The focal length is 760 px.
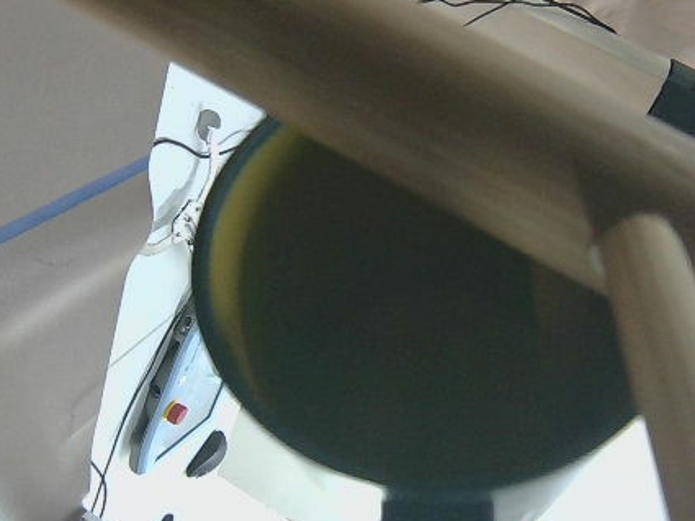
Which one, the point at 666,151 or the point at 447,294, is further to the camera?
the point at 447,294

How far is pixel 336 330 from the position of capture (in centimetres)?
16.6

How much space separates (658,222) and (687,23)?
54.16 inches

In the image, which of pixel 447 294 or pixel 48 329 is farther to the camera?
pixel 48 329

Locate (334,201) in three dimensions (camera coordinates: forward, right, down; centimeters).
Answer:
(15.3, -0.3, -1.2)

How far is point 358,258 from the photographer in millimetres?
163

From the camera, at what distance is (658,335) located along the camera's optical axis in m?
0.082

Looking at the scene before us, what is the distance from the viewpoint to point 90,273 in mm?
489

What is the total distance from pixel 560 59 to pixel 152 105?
2.109ft

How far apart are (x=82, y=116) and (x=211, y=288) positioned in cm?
30.8

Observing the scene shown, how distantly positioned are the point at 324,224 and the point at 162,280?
76.0 centimetres

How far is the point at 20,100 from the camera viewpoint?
35.2 centimetres

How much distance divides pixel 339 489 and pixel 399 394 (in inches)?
1.64

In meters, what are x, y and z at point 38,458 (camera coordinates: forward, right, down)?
(0.560, -0.223, 0.143)

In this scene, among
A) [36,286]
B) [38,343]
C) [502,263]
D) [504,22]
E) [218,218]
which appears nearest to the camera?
[218,218]

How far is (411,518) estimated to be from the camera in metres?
0.109

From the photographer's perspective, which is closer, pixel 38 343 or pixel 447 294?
pixel 447 294

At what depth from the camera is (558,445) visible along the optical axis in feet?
0.491

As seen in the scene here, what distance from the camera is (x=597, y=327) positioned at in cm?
15.2

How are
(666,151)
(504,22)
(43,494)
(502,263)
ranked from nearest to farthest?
(666,151) < (502,263) < (43,494) < (504,22)

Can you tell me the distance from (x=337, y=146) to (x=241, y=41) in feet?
0.065

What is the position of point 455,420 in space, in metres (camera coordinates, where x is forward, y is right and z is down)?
(0.166, 0.024, 0.035)

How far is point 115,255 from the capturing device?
0.506 m
